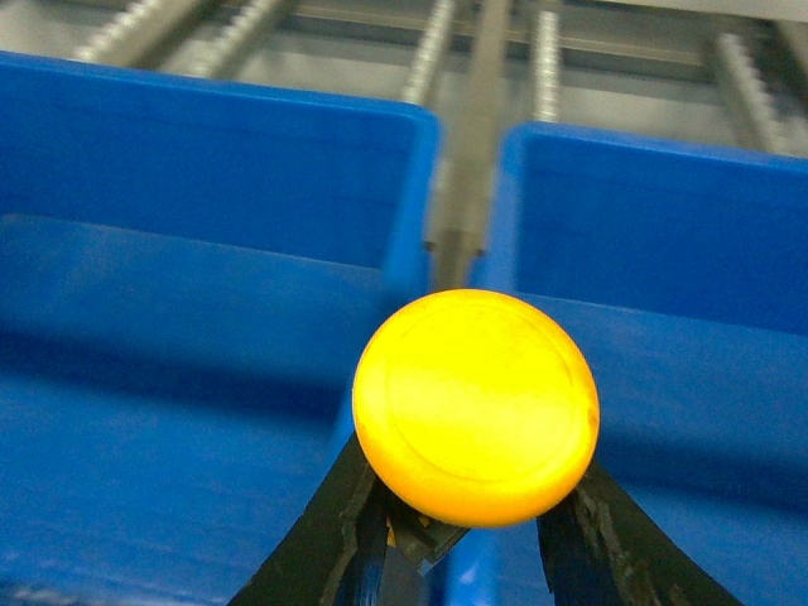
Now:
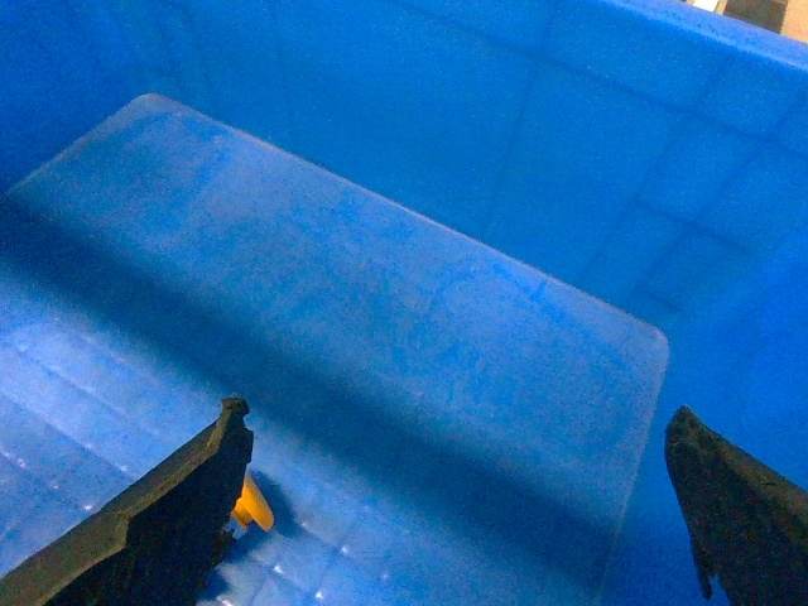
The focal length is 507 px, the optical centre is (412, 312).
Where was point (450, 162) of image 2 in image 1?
[227, 204]
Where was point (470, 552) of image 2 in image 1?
[291, 436]
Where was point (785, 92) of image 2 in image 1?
[356, 121]
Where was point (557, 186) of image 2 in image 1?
[290, 200]
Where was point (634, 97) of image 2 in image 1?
[295, 140]
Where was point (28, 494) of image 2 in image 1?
out of view
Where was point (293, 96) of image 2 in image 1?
[114, 189]
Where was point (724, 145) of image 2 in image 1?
[350, 153]
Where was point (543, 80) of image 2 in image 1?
[247, 142]
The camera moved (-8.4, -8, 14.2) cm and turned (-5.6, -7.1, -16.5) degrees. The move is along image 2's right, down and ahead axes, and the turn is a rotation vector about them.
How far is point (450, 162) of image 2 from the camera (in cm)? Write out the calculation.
Match in image 1: (227, 204)
Lens distortion: small
Without the rotation = (227, 204) rotated by (5.6, 7.1, 16.5) degrees = (335, 116)
Shift in x = 335 - 450 = -115 px
Pixels from centre = 335 - 412 = -77 px
Depth = (focal length * move right - pixels from centre * move ahead) / shift = (507 * (-8.4) - (-77) * 14.2) / (-115) = (-4258.8 - (-1093.4)) / (-115) = -3165.4 / (-115) = 27.5 cm
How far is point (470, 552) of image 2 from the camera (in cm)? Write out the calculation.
Match in image 1: (291, 436)
Lens distortion: small
Without the rotation = (291, 436) rotated by (5.6, 7.1, 16.5) degrees = (335, 354)
Shift in y = 354 - 552 = -198 px
Pixels from centre = 354 - 312 = 42 px
Depth = (focal length * move down - pixels from centre * move ahead) / shift = (507 * (-8) - 42 * 14.2) / (-198) = (-4056 - 596.4) / (-198) = -4652.4 / (-198) = 23.5 cm
